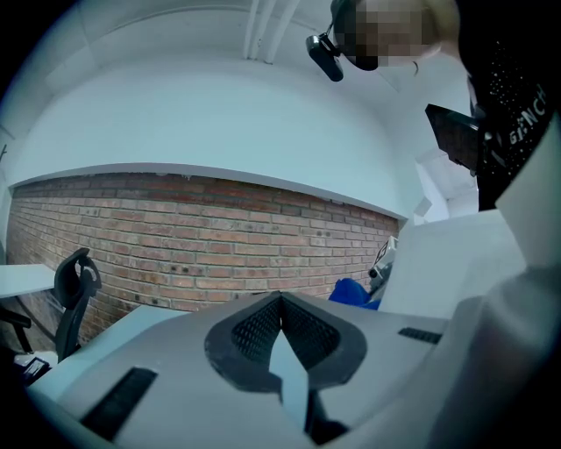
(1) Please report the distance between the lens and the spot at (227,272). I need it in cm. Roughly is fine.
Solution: Roughly 62 centimetres from the viewpoint.
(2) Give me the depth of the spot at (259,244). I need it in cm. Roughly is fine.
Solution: Approximately 69 centimetres.
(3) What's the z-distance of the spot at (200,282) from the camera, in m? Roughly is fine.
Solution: Depth: 0.56 metres.
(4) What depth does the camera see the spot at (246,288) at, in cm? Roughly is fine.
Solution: Maybe 63 centimetres.
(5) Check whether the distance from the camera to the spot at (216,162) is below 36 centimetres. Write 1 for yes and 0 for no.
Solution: 0
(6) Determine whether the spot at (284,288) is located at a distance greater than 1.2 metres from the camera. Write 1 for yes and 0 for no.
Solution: 0
